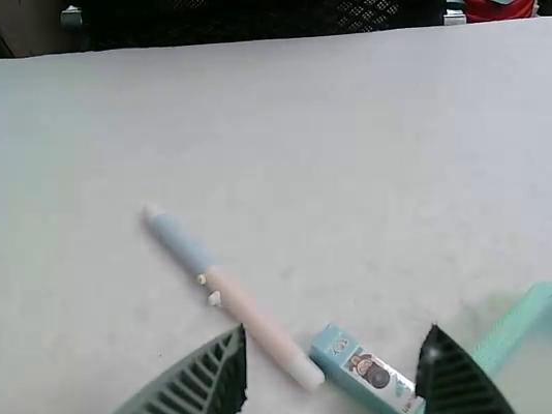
[request] If the robot grabbed at the view's centre and missed the eraser, which way should the next attempt move, right or left? Return JSON.
[reply] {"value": "right"}
[request] Cutting the print down the middle and keeping only the left piece, would you still have most of the eraser? Return JSON.
[reply] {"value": "no"}
